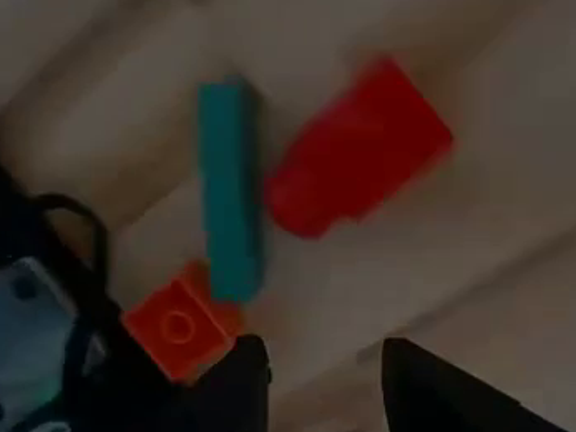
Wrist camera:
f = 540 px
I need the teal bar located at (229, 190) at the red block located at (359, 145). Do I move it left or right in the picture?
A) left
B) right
B
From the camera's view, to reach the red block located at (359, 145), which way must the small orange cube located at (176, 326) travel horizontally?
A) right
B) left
A
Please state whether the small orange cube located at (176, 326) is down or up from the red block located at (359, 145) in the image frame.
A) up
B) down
B
